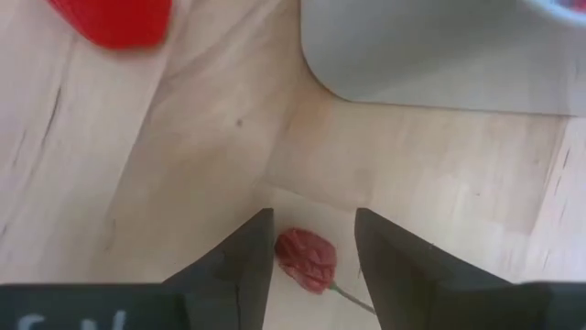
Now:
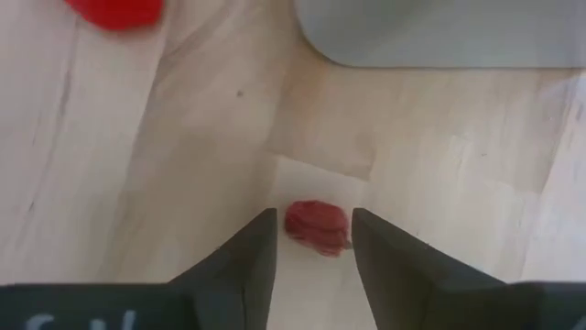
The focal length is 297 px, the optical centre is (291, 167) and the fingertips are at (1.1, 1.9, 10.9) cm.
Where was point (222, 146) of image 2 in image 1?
[218, 172]
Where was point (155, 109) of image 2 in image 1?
[151, 128]
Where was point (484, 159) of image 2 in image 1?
[478, 198]
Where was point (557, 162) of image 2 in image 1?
[544, 206]
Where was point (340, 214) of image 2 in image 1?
[332, 251]
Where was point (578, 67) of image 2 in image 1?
[567, 115]
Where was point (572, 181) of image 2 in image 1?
[559, 225]
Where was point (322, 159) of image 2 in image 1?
[320, 192]
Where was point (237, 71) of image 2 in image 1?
[238, 100]
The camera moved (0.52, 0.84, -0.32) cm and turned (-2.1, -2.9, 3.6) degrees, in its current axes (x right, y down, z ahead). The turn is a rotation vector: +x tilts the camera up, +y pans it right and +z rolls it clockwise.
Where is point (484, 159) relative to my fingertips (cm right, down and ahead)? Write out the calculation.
Match in image 1: (478, 198)
Lens distortion: small
With the camera's turn undone = (478, 198) rotated by (2.1, 2.9, -3.6) degrees = (500, 175)
Parallax in x = 500 - 484 = 16 px
Pixels from centre = 500 - 291 = 209 px
Depth = (focal length · move right - pixels from centre · move ahead) / parallax = (297 · 0.52 - 209 · (-0.32)) / 16 = (154.44 - (-66.88)) / 16 = 221.32 / 16 = 13.8 cm
Right of the camera = (x - centre x) · depth / focal length = (484 - 291) · 13.8 / 297 = 9.0 cm
Down from the camera = (y - centre y) · depth / focal length = (159 - 167) · 13.8 / 297 = -0.4 cm
From the fingertips = (right, down, depth) - fingertips = (9.0, -0.4, 13.8) - (1.1, 1.9, 10.9) = (7.9, -2.3, 2.9) cm
Between the fingers? no
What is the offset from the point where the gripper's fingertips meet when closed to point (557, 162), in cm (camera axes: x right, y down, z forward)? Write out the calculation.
Match in image 1: (544, 206)
Lens distortion: small
With the camera's turn undone = (544, 206) rotated by (2.1, 2.9, -3.6) degrees = (572, 179)
Parallax in y = 179 - 162 = 17 px
Pixels from centre = 179 - 167 = 12 px
Depth = (focal length · move down - pixels from centre · move ahead) / parallax = (297 · 0.84 - 12 · (-0.32)) / 17 = (249.48 - (-3.84)) / 17 = 253.32 / 17 = 14.9 cm
Right of the camera ≈ 13.5 cm
Down from the camera ≈ -0.2 cm
From the fingertips = (right, down, depth) - fingertips = (13.5, -0.2, 14.9) - (1.1, 1.9, 10.9) = (12.4, -2.1, 4.0) cm
Between the fingers? no
